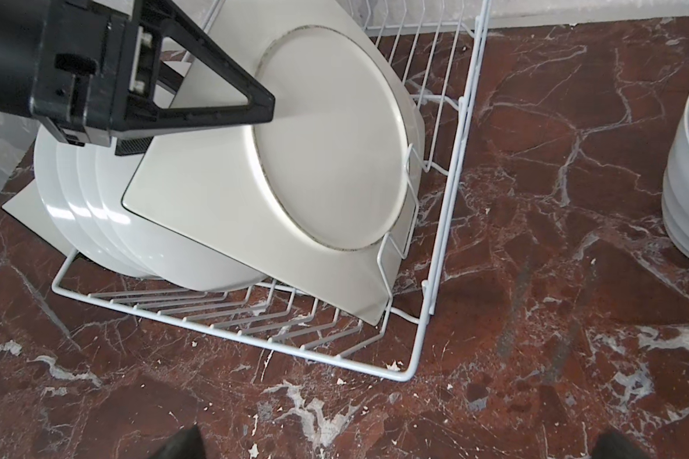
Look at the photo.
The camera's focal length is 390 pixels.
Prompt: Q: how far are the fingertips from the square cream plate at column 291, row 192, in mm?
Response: 192

